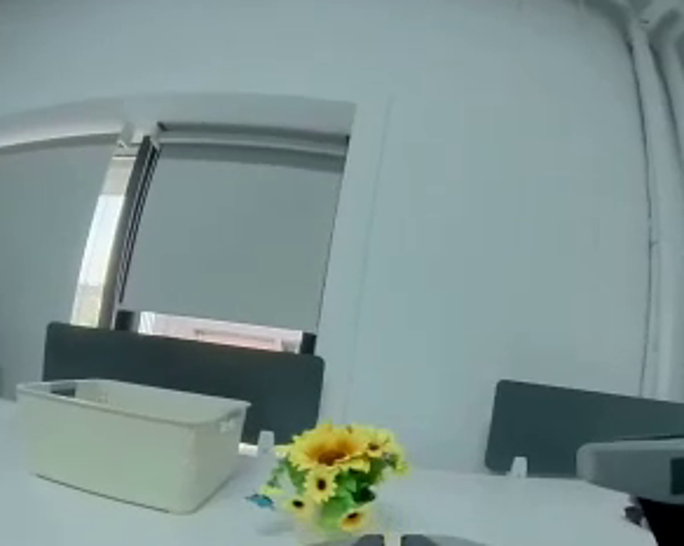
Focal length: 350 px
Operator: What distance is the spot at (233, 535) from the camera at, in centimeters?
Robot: About 37.5 centimeters
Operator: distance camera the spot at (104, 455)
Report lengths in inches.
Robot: About 16.6 inches
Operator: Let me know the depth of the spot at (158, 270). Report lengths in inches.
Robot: About 45.4 inches
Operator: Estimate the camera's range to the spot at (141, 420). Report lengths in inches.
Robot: About 16.8 inches
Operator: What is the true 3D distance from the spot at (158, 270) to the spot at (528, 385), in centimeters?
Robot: About 117.4 centimeters
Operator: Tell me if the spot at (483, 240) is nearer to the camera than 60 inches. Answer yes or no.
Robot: Yes
